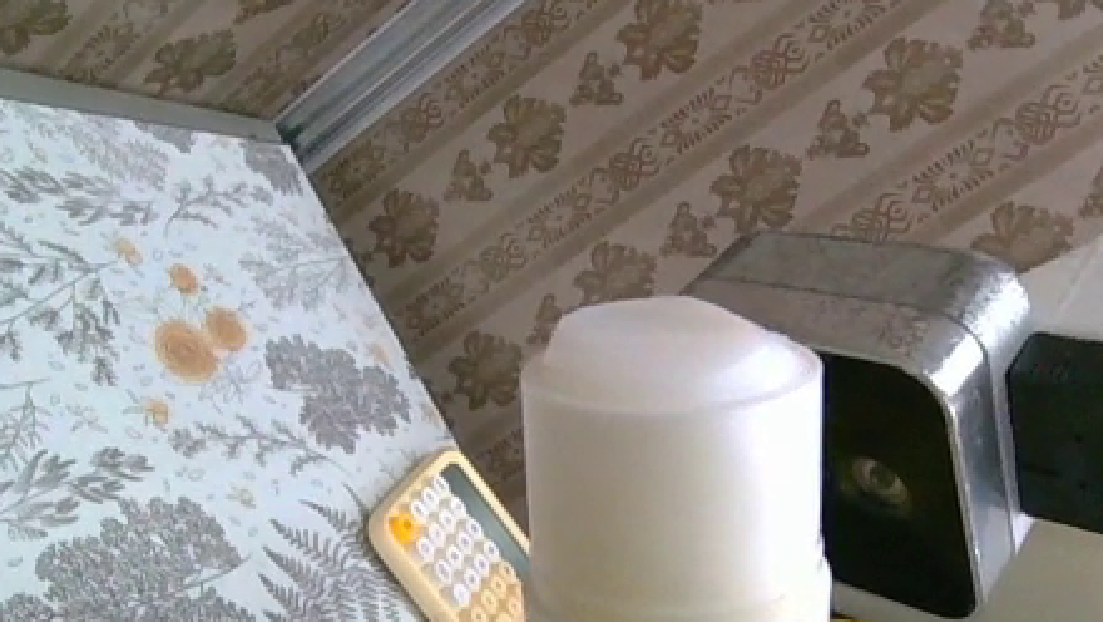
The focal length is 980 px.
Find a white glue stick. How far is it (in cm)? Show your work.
Position in the image: (675, 550)
Endpoints: (526, 614), (827, 608)
Apparent size = sqrt((827 - 526)^2 + (614 - 608)^2) = 301 px
Actual size: about 2.3 cm
Distance from the camera = focal length * actual size / apparent size = 980 * 2.3 / 301 = 7.5 cm
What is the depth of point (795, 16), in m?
0.724
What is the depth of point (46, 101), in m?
0.588
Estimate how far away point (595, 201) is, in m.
0.779
